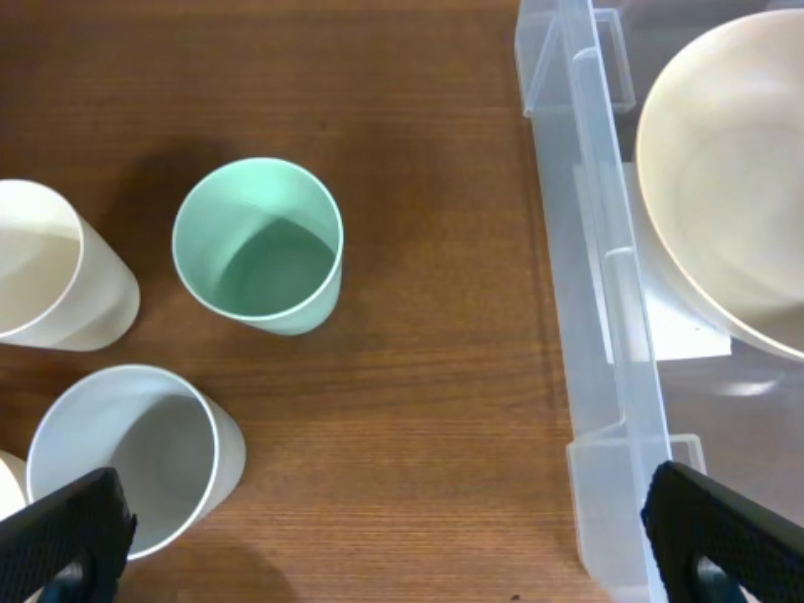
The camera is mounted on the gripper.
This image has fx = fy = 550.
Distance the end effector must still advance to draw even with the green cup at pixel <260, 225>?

Around 22 centimeters to go.

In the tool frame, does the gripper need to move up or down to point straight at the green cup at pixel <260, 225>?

It's down.

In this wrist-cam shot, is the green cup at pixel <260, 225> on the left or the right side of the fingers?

For the green cup at pixel <260, 225>, it's left.

